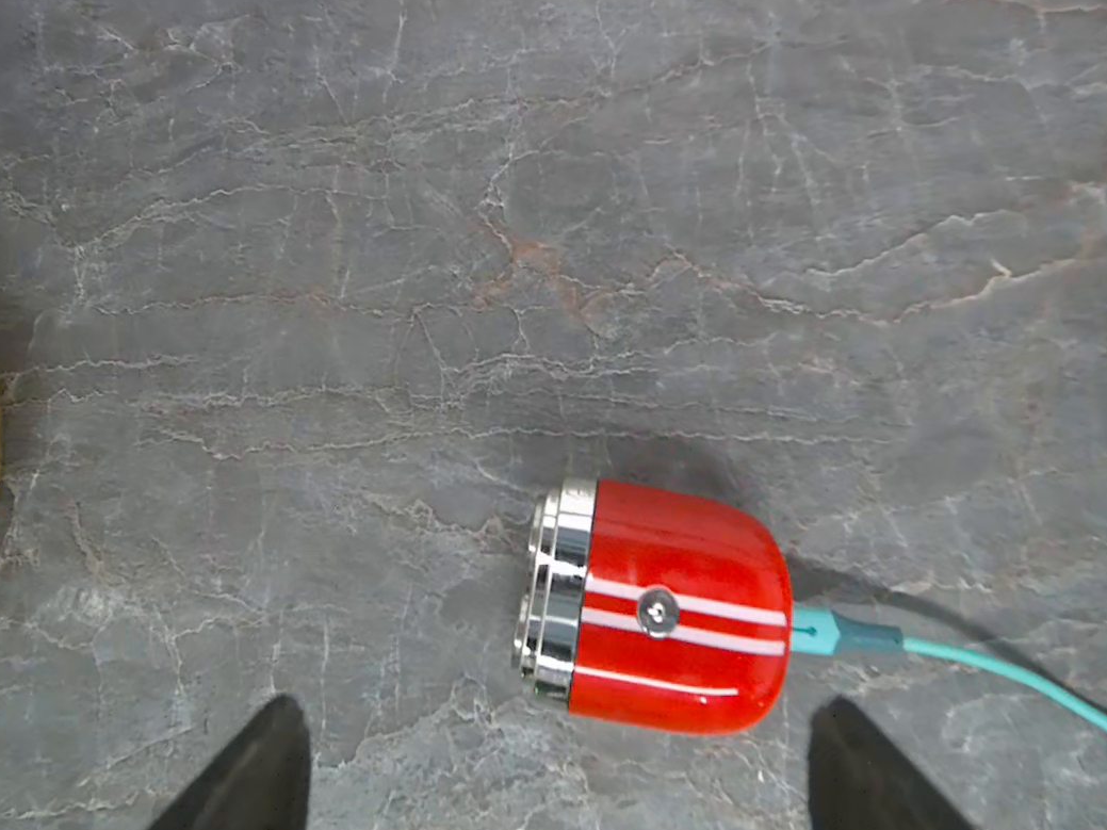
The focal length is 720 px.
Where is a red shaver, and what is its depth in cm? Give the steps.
Location: (657, 604)
Endpoints: (527, 587), (790, 630)
Size in the image = √((790 - 527)² + (630 - 587)²) = 266 px
Real size ≈ 6.7 cm
Depth = focal length · real size / size in the image = 720 · 6.7 / 266 = 18.1 cm
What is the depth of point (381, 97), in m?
0.253
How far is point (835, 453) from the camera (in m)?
0.217
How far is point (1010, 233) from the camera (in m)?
0.229
